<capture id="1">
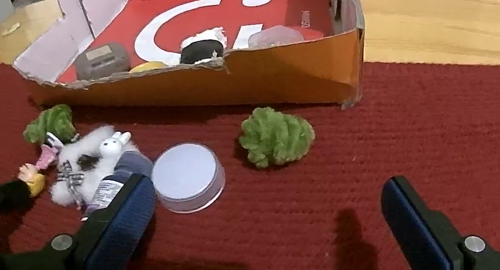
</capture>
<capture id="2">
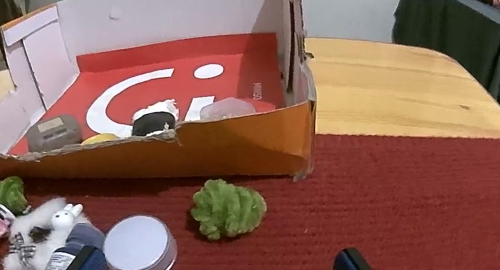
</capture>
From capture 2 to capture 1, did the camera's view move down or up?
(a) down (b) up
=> a
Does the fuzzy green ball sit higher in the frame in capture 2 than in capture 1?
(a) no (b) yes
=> a
